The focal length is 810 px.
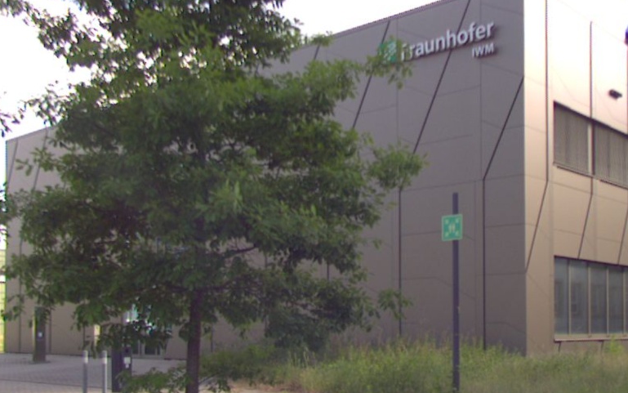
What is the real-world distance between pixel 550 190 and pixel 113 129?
46.7ft

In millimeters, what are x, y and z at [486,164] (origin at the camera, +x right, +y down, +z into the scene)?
(4484, -786, 21295)

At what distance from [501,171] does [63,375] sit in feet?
47.4

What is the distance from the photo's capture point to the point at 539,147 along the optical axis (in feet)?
69.5

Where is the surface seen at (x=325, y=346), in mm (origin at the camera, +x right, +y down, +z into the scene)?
(148, 1806, 10028)

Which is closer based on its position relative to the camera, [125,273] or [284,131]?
[125,273]

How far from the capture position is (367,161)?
30.5 feet

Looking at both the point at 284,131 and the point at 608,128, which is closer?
the point at 284,131

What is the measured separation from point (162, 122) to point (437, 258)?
49.2 feet

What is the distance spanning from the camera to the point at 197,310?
31.5 feet

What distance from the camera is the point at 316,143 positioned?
965 cm

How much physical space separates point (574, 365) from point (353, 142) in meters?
11.1

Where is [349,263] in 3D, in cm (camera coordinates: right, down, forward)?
(38, 70, 873)

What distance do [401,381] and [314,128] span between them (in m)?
6.01

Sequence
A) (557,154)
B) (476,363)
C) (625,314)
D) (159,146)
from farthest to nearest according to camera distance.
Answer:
(625,314) > (557,154) > (476,363) > (159,146)

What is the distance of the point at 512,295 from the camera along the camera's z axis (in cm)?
2032

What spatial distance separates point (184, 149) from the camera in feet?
29.0

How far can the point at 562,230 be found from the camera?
71.4ft

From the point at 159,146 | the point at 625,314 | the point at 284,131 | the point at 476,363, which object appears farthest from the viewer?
the point at 625,314

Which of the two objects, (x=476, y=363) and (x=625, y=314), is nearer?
(x=476, y=363)

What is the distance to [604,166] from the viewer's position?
24.6m

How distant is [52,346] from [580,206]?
23.3 metres

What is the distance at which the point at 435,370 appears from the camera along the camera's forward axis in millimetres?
14967
